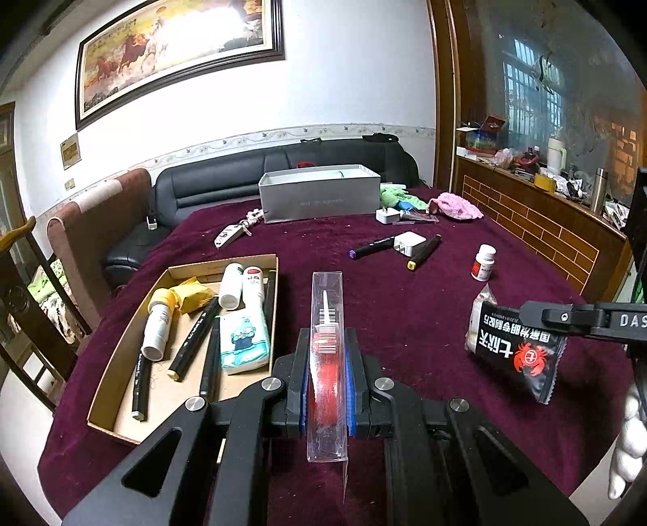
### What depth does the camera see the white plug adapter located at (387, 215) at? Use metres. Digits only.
0.540

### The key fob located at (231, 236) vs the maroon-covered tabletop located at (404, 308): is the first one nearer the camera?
No.

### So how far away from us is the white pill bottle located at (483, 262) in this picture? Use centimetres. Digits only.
34.2

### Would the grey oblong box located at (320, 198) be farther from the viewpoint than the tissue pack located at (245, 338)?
Yes.

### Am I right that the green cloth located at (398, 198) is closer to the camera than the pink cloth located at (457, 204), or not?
No.

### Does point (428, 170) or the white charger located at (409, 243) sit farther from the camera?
point (428, 170)

